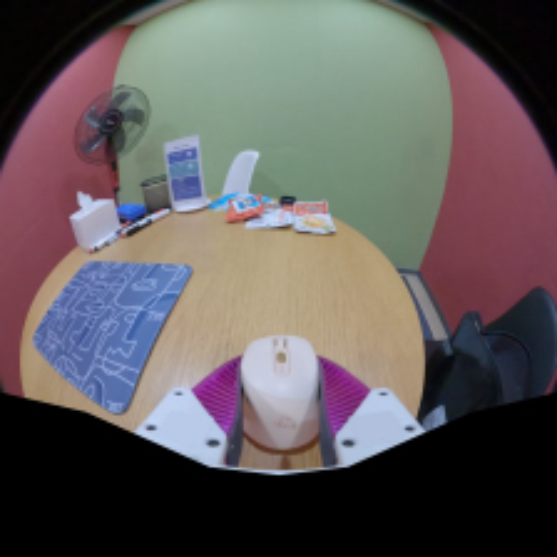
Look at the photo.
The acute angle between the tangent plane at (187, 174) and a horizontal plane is 85°.
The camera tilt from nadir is 51°.
